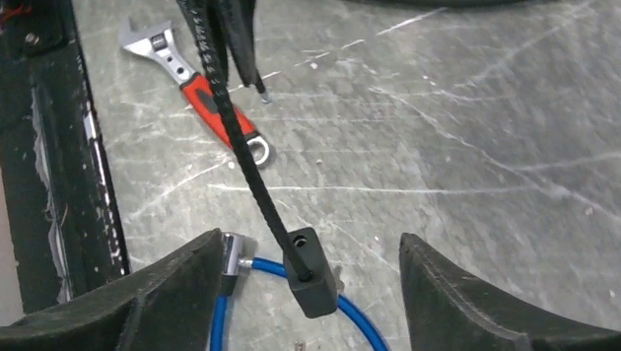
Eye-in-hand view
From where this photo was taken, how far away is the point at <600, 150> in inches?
about 16.1in
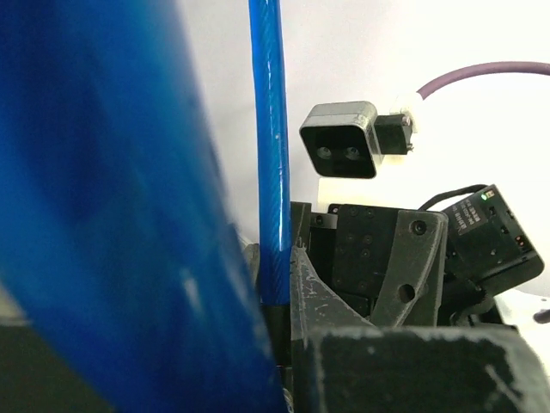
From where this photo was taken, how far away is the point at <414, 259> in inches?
about 6.9in
